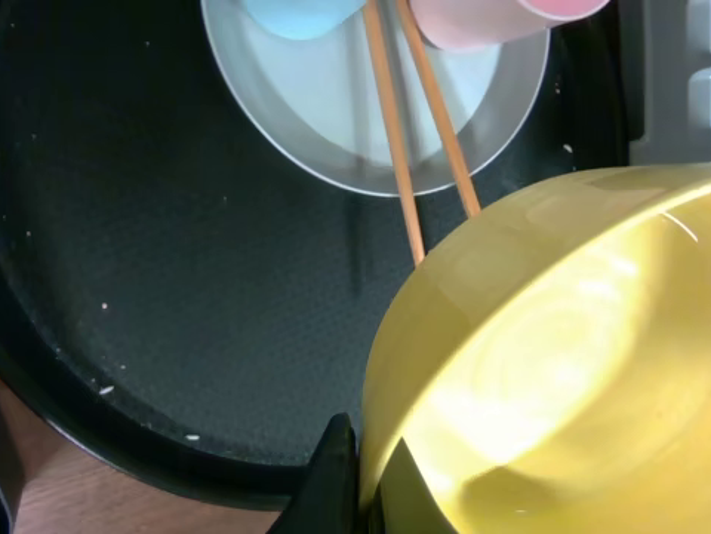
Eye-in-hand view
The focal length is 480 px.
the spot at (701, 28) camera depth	248 mm
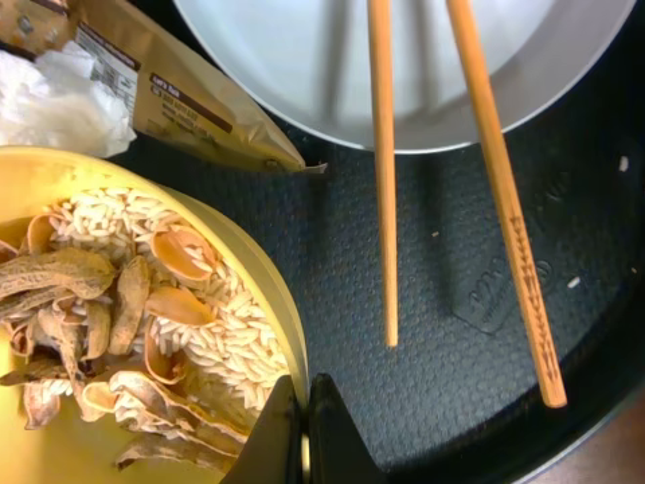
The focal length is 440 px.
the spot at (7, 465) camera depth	126 mm
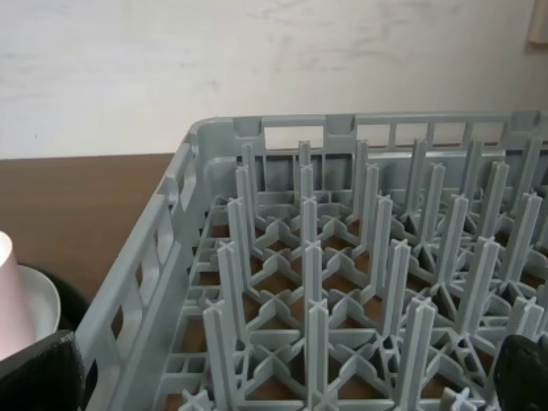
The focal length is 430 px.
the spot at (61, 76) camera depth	576 mm
